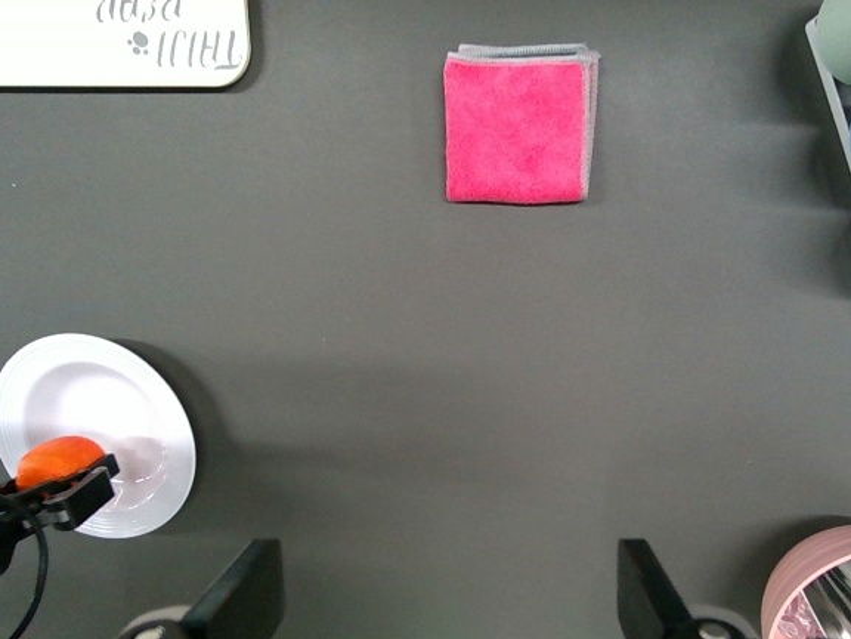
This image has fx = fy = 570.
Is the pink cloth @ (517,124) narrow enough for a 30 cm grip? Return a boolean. True
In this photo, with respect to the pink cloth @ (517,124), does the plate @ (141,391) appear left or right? left
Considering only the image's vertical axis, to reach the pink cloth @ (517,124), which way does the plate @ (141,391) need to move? up
